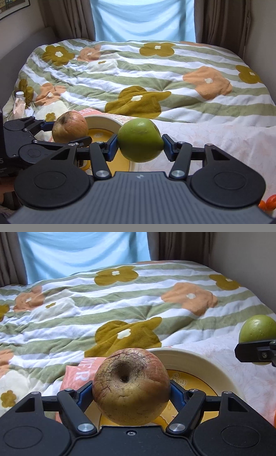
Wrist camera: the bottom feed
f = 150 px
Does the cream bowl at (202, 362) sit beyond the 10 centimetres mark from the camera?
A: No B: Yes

B

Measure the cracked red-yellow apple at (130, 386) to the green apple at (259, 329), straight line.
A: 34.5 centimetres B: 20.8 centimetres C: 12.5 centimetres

C

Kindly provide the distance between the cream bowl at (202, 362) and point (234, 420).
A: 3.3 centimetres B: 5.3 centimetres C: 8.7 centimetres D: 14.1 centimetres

D

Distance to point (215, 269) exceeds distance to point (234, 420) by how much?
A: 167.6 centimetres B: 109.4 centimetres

B

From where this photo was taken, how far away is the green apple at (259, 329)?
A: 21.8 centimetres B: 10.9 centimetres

B

